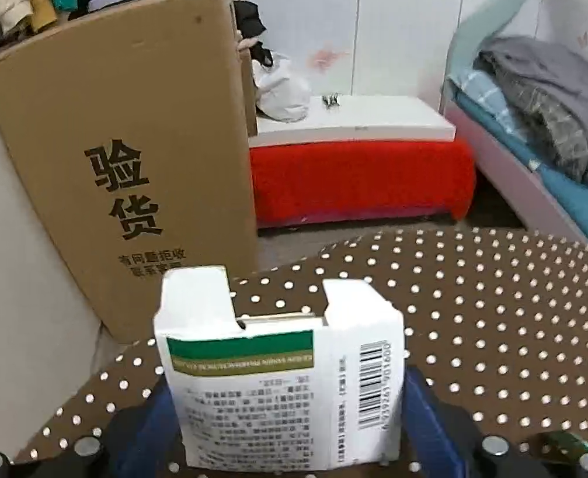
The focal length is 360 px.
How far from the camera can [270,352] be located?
0.094 meters

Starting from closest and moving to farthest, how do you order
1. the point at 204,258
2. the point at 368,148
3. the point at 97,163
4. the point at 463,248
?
the point at 463,248
the point at 97,163
the point at 204,258
the point at 368,148

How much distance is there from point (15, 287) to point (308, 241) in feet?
2.968

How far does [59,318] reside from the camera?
26.54 inches

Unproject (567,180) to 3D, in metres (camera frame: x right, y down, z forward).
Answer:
(0.771, -0.190, 0.793)

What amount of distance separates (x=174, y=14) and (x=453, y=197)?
107.1 cm

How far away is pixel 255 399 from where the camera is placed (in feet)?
0.316

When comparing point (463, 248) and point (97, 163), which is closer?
point (463, 248)

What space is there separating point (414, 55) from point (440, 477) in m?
1.411

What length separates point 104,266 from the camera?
736 mm

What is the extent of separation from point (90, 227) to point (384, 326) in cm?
72.1

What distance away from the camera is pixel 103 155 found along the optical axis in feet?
1.847

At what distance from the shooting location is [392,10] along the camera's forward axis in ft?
3.487

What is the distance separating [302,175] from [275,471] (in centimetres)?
99.2

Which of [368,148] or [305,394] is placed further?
[368,148]

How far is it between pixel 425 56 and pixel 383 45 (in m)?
0.176

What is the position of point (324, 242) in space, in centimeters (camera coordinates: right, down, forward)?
(10.5, 1.0, 122.0)

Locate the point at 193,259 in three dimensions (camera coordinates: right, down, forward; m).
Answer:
(-0.218, 0.041, 0.759)

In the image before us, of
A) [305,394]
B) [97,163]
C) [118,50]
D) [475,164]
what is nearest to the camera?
[305,394]

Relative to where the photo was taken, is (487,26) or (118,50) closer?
(118,50)

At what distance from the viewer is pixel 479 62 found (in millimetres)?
1130

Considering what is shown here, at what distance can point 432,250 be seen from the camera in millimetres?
187

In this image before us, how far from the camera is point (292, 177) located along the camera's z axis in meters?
1.063
